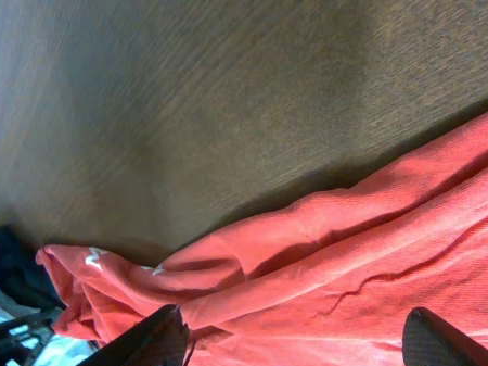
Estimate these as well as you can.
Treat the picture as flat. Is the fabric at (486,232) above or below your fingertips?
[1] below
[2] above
2
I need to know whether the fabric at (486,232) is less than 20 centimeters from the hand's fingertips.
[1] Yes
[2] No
1
